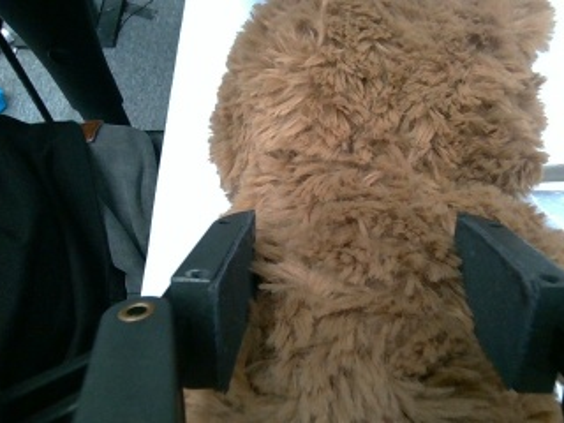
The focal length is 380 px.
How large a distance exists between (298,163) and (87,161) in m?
0.303

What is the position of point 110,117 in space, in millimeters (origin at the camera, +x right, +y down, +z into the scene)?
(-206, -114, 481)

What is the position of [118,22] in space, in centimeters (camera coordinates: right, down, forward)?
(-48.6, -57.0, 119.4)

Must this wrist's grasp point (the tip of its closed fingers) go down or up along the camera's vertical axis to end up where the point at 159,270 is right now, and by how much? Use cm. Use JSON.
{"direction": "down", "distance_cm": 2.6}

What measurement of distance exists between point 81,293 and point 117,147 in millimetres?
139

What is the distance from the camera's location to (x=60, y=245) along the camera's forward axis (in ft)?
0.991

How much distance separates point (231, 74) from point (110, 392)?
0.101 meters

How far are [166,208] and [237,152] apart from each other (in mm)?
116

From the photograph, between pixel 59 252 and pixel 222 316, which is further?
pixel 59 252

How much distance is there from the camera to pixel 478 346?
7.5 cm

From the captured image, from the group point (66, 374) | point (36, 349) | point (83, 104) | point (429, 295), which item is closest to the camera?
point (66, 374)

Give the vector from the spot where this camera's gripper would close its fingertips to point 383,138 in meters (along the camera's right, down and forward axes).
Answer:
(0.012, -0.029, 0.003)

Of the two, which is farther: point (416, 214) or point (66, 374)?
point (416, 214)

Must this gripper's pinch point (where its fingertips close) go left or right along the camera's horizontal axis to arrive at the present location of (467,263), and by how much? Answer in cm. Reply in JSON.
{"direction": "right", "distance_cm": 2.2}

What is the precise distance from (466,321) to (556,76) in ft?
0.782

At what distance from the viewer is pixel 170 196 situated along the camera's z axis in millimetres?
237

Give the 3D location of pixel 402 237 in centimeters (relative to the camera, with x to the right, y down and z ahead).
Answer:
(3.3, 0.7, 10.3)

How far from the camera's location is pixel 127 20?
1.217 meters

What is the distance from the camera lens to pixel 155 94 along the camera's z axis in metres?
1.103

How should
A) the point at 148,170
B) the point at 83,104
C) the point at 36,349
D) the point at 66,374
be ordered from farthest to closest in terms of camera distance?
the point at 83,104
the point at 148,170
the point at 36,349
the point at 66,374

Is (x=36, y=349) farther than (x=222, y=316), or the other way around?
(x=36, y=349)

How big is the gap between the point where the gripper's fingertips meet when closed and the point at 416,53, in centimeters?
6.3

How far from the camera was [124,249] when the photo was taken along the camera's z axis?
0.326 meters

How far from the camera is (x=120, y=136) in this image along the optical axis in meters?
0.376

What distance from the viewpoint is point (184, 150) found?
0.246m

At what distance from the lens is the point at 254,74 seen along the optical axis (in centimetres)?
12.5

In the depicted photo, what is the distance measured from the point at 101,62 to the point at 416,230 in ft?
1.412
